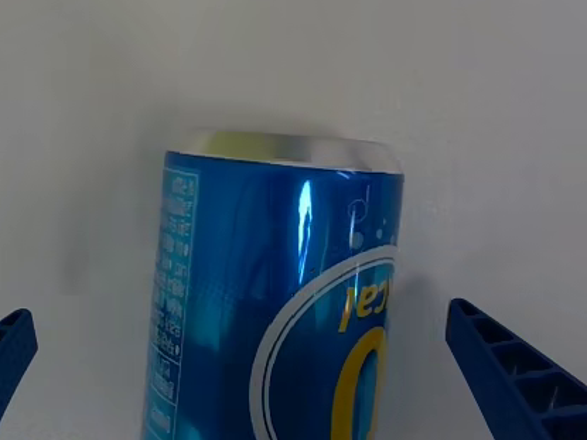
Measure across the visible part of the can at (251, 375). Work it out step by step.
True size ≈ 4.8 cm
Edges: (148, 367), (380, 387)
Size in the image = √((380 − 148)² + (387 − 367)²) = 233 px
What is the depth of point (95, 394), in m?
0.150
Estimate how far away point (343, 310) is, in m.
0.104
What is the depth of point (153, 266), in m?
0.149
